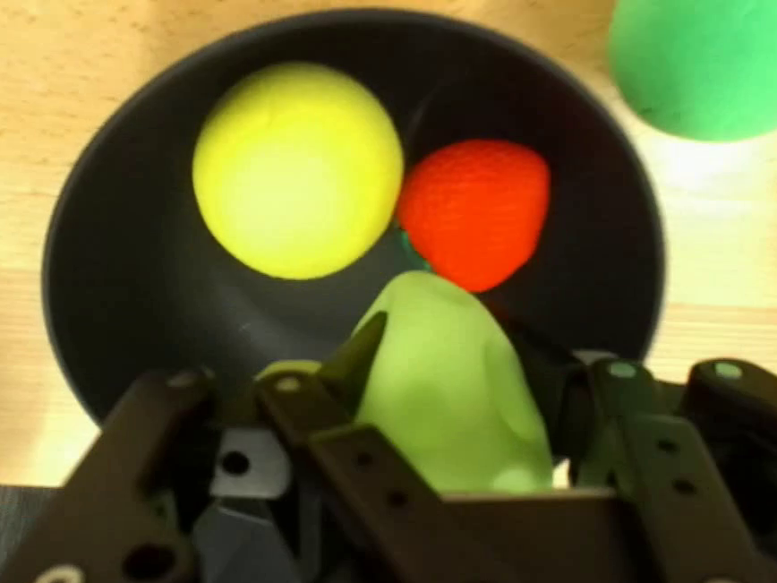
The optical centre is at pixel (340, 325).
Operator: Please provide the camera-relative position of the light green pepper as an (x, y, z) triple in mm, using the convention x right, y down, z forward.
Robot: (20, 13, 122)
